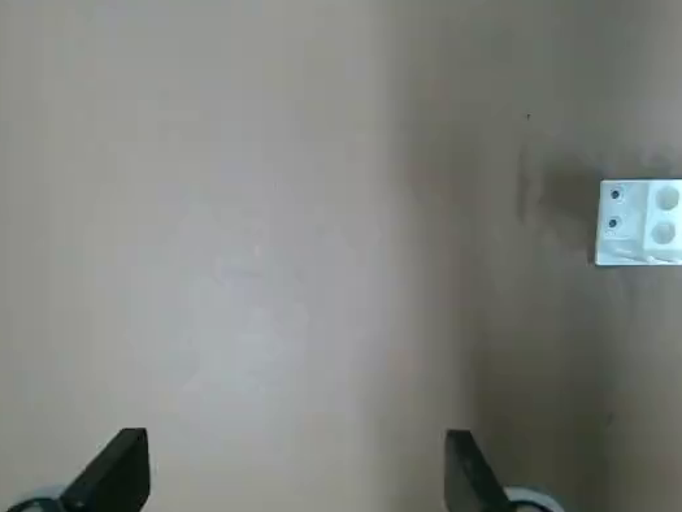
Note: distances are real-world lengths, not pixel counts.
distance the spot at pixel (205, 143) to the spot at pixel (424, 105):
25.4 cm
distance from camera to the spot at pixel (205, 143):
58.5 cm
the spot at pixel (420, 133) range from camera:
58.6 cm
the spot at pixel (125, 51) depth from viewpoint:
56.9 cm
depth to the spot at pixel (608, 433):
64.7 cm
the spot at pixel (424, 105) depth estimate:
58.1 cm
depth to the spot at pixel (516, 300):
61.8 cm
